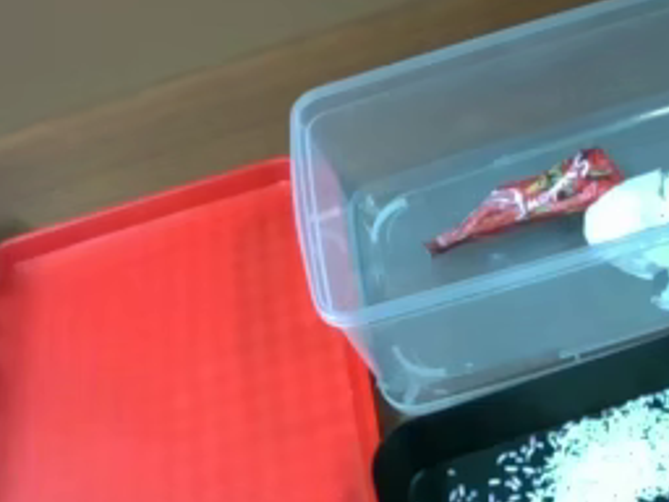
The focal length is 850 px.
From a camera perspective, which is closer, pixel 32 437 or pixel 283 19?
pixel 32 437

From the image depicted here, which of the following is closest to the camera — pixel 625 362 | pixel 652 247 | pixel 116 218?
pixel 652 247

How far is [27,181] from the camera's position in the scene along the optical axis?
74.4cm

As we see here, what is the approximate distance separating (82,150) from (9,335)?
18.3 centimetres

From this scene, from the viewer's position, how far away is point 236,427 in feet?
1.73

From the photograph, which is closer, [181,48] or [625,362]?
[625,362]

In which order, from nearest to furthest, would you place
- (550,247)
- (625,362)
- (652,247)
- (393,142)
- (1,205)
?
(652,247) < (625,362) < (550,247) < (393,142) < (1,205)

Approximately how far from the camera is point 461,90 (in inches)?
21.25

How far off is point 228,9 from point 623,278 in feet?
1.44

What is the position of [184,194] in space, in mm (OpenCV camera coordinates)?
(-107, -41, 655)

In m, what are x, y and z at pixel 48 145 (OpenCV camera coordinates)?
(-0.237, -0.089, 0.767)

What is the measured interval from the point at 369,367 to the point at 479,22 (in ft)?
1.15

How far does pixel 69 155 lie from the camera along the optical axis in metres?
0.75

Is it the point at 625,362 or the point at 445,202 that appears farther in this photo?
the point at 445,202

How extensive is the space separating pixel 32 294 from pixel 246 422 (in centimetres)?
22.2

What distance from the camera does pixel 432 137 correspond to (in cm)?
56.7

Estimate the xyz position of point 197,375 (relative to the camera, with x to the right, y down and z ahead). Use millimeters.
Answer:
(-85, 80, 560)

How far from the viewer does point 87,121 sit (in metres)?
0.77

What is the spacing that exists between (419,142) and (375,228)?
0.217 feet

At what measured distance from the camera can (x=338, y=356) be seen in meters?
0.53

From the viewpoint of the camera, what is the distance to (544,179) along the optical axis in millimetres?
547

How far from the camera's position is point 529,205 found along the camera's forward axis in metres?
0.54

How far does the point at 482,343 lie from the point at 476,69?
0.593 feet
